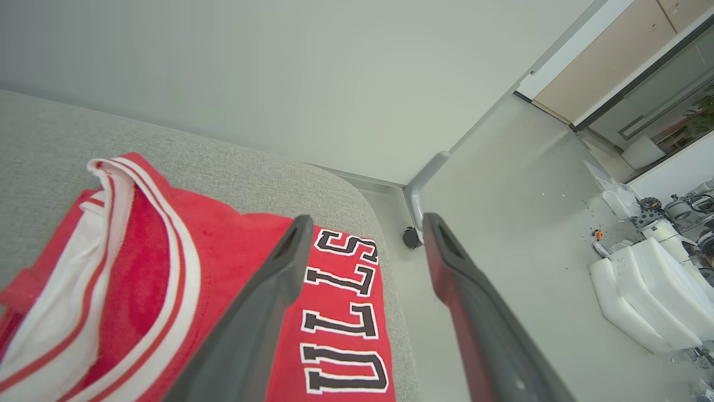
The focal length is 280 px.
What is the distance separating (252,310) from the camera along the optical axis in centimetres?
6.9

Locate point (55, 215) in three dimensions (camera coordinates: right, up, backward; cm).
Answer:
(-18.1, -0.9, -15.7)

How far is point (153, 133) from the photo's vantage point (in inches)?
9.19

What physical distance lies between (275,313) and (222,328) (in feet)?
0.047

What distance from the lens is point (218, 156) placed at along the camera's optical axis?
252mm

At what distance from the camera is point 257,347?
64 millimetres

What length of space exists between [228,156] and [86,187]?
10.6 cm

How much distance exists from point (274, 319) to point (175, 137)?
0.769ft

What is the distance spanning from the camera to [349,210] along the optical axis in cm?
30.4

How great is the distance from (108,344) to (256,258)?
84 mm

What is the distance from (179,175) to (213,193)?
0.029 meters

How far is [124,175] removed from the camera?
0.168 meters

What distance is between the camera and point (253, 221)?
7.82 inches

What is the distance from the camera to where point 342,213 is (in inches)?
11.57

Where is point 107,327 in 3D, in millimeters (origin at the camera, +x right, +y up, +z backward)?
(-127, -65, -135)

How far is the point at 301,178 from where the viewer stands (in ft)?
0.960

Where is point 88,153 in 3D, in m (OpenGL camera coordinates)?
(-0.193, 0.034, -0.191)
